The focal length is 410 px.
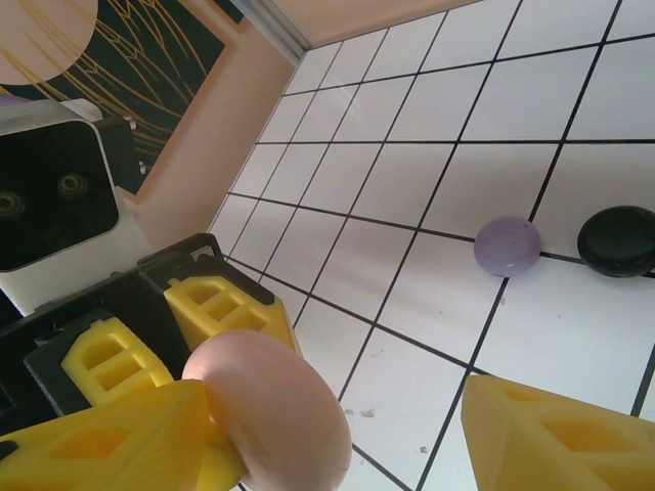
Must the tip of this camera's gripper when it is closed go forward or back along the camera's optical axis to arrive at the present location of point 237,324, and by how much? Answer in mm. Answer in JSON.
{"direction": "forward", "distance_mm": 37}

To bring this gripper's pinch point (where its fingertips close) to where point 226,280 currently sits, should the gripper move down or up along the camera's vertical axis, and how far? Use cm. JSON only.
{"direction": "up", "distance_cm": 2.3}

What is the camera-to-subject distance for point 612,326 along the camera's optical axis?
10.05 inches

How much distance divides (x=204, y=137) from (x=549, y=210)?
0.585 meters

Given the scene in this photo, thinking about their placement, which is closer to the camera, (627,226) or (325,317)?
(627,226)

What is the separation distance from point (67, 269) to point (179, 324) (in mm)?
45

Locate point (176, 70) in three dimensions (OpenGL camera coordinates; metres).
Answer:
(-0.251, 0.299, -0.668)

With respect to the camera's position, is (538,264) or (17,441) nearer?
(17,441)

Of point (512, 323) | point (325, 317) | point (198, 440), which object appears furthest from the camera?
point (325, 317)

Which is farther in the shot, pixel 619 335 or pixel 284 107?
pixel 284 107

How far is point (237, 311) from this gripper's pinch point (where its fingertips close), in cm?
5.3

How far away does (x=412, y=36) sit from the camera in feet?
1.756

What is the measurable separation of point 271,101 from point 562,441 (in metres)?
0.757

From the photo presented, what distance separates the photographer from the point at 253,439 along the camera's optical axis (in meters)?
0.088

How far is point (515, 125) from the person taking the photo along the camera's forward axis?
370 millimetres

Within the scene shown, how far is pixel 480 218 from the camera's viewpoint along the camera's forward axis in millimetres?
352

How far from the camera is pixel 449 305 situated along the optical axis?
33.6 cm

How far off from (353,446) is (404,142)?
31.8 cm

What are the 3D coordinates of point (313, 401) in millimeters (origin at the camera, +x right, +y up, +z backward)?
(-3, -34, -89)

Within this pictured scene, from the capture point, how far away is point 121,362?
0.377ft

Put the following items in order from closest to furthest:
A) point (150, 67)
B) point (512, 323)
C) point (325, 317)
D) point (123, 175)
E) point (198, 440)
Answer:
point (198, 440), point (123, 175), point (512, 323), point (325, 317), point (150, 67)

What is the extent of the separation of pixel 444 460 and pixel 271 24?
0.742 m

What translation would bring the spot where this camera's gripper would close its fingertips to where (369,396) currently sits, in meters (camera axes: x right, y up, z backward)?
(0.035, -0.092, -0.255)

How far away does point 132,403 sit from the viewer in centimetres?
7.7

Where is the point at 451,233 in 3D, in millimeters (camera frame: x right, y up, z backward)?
(113, 14, -365)

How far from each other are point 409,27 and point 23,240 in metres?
0.562

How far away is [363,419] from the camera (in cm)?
34.2
